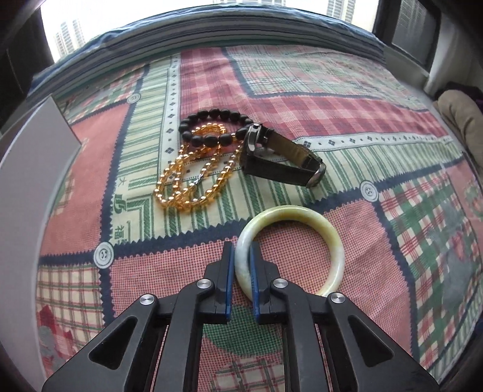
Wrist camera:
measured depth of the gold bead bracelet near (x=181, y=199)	143 mm
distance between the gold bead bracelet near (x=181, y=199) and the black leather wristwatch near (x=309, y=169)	109 mm
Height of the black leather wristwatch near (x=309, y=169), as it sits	33 mm
